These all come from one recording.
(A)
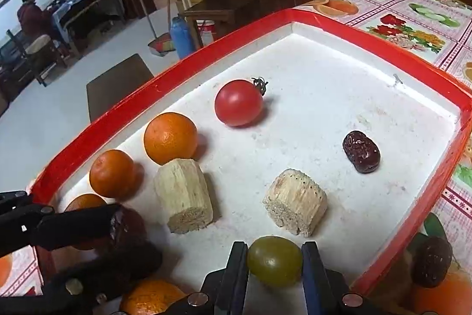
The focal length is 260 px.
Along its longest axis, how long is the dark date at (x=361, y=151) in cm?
2.7 cm
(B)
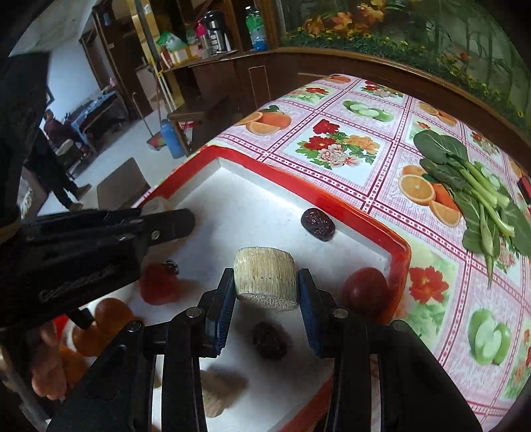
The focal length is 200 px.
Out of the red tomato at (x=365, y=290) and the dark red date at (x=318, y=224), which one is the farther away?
the dark red date
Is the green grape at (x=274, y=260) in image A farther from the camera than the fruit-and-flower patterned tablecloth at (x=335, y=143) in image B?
no
